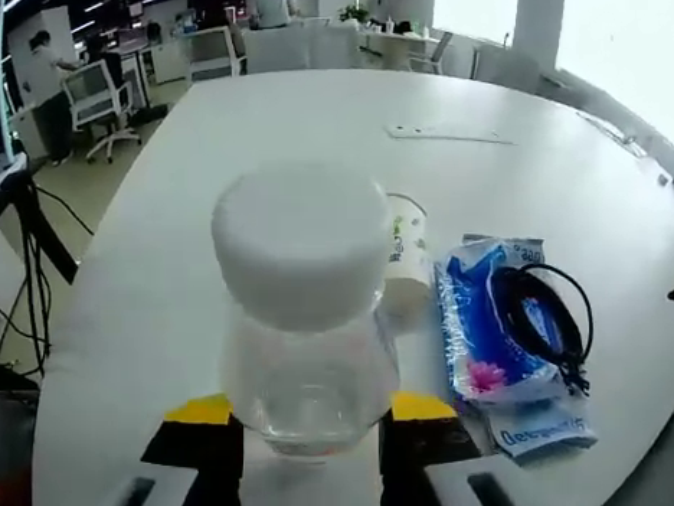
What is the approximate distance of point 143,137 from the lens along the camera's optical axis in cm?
236.2

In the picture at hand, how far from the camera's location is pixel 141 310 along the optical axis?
0.742 ft

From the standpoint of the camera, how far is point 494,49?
1654mm

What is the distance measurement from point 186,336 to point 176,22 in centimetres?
586.2

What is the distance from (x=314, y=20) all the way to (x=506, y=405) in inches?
183.34

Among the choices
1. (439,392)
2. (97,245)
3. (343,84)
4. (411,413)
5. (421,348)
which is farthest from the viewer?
(343,84)

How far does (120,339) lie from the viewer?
20.3 centimetres

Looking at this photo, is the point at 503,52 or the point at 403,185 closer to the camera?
the point at 403,185

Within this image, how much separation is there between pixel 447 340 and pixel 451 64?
3.920 metres

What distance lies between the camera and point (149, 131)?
8.049 ft

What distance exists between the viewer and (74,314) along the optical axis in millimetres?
211

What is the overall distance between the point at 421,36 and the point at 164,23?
14.106ft

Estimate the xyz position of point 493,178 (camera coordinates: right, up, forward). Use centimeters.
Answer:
(24.3, 11.6, 41.7)

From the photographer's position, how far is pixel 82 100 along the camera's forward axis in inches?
63.96

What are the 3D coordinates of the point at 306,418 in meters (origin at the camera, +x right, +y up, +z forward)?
(-0.007, -0.042, 0.068)

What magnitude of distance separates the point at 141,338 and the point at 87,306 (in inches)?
3.44

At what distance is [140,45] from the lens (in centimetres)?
208.3

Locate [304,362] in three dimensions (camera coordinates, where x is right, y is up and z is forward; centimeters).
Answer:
(-0.7, -2.3, 6.1)

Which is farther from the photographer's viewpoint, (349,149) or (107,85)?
(107,85)

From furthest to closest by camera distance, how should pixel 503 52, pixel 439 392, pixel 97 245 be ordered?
1. pixel 503 52
2. pixel 97 245
3. pixel 439 392

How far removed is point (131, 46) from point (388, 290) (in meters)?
3.519

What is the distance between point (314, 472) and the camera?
6.00 inches

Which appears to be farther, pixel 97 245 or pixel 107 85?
pixel 107 85
